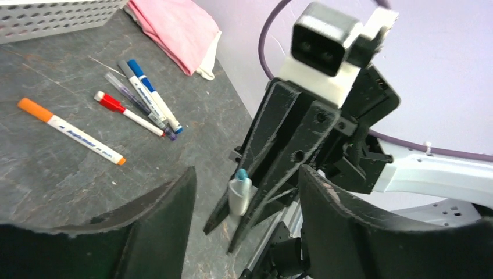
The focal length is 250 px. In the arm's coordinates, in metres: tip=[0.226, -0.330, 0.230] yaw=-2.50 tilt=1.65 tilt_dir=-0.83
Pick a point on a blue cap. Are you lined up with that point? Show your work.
Blue cap: at (242, 175)
Where the gripper would land if lowered straight down: (80, 264)
Error right in the picture: about 0.013 m
Error up in the picture: about 0.014 m
Picture right, in the arm's axes = (cos(yaw), sin(yaw)) = (cos(-2.50), sin(-2.50)) = (-0.801, -0.598)
Picture up, in the arm's axes = (-sin(yaw), cos(yaw)) = (0.598, -0.801)
Move = error right * picture right + error up * picture up = 0.013 * (-0.801, -0.598) + 0.014 * (0.598, -0.801) = (-0.002, -0.019) m
Target = tip + move = (0.226, -0.330) + (-0.002, -0.019) = (0.224, -0.349) m
Length of the move = sqrt((-0.002)^2 + (-0.019)^2) = 0.019 m
Lined up (within 0.02 m)? 0.019 < 0.02, so yes
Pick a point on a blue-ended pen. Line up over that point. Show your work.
Blue-ended pen: at (134, 66)
Where the gripper would land if lowered straight down: (80, 264)
Error right in the picture: about -0.063 m, after correcting for the viewing angle (in raw pixels, the point is right of the landing spot)
Error up in the picture: about 0.289 m
Picture right, in the arm's axes = (cos(yaw), sin(yaw)) = (cos(-2.50), sin(-2.50)) = (-0.801, -0.598)
Picture up, in the arm's axes = (-sin(yaw), cos(yaw)) = (0.598, -0.801)
Move = error right * picture right + error up * picture up = -0.063 * (-0.801, -0.598) + 0.289 * (0.598, -0.801) = (0.223, -0.194) m
Target = tip + move = (0.226, -0.330) + (0.223, -0.194) = (0.449, -0.524) m
Length of the move = sqrt(0.223^2 + (-0.194)^2) = 0.296 m
Lined up to begin with (within 0.02 m)? 0.296 >= 0.02, so no
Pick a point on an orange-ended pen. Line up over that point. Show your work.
Orange-ended pen: at (43, 114)
Where the gripper would land if lowered straight down: (80, 264)
Error right in the picture: about -0.108 m
Error up in the picture: about 0.122 m
Picture right, in the arm's axes = (cos(yaw), sin(yaw)) = (cos(-2.50), sin(-2.50)) = (-0.801, -0.598)
Picture up, in the arm's axes = (-sin(yaw), cos(yaw)) = (0.598, -0.801)
Move = error right * picture right + error up * picture up = -0.108 * (-0.801, -0.598) + 0.122 * (0.598, -0.801) = (0.159, -0.033) m
Target = tip + move = (0.226, -0.330) + (0.159, -0.033) = (0.385, -0.363) m
Length of the move = sqrt(0.159^2 + (-0.033)^2) = 0.162 m
Lined up to begin with (within 0.02 m)? 0.162 >= 0.02, so no
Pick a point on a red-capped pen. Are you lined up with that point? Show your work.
Red-capped pen: at (103, 98)
Where the gripper would land if lowered straight down: (80, 264)
Error right in the picture: about -0.071 m, after correcting for the viewing angle (in raw pixels, the point is right of the landing spot)
Error up in the picture: about 0.191 m
Picture right, in the arm's axes = (cos(yaw), sin(yaw)) = (cos(-2.50), sin(-2.50)) = (-0.801, -0.598)
Picture up, in the arm's axes = (-sin(yaw), cos(yaw)) = (0.598, -0.801)
Move = error right * picture right + error up * picture up = -0.071 * (-0.801, -0.598) + 0.191 * (0.598, -0.801) = (0.171, -0.111) m
Target = tip + move = (0.226, -0.330) + (0.171, -0.111) = (0.397, -0.441) m
Length of the move = sqrt(0.171^2 + (-0.111)^2) = 0.204 m
Lined up (within 0.02 m)? 0.204 >= 0.02, so no
